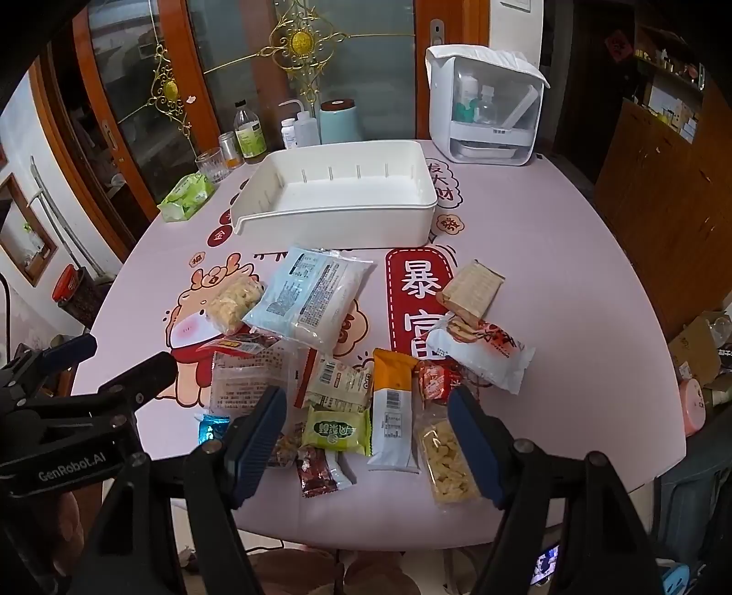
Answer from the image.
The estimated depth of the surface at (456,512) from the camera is 216 millimetres.
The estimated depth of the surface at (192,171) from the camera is 766 millimetres.
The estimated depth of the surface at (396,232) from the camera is 383 millimetres.
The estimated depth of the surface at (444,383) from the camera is 262 millimetres.
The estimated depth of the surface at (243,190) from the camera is 401 millimetres.
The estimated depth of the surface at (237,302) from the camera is 346 millimetres.
